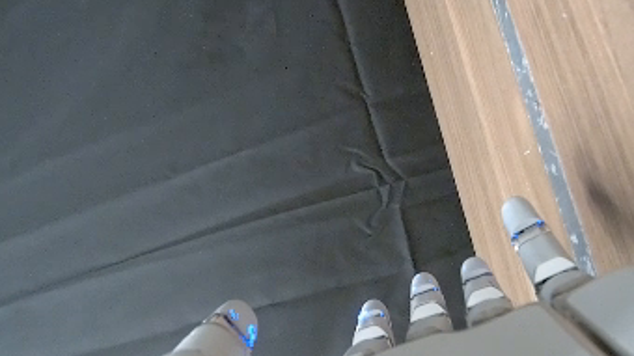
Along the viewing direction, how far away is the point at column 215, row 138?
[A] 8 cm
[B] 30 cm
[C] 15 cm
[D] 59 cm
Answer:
[D] 59 cm
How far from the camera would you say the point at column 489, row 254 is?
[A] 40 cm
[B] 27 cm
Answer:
[A] 40 cm
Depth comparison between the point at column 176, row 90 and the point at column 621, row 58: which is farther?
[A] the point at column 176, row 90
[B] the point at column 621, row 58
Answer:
[A] the point at column 176, row 90
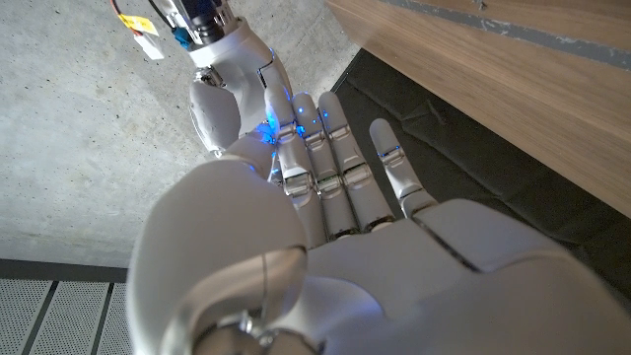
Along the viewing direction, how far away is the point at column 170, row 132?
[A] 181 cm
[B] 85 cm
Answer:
[B] 85 cm
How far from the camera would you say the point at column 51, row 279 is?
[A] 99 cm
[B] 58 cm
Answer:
[A] 99 cm
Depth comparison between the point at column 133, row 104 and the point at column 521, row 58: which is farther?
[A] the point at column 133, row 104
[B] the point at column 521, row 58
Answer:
[A] the point at column 133, row 104
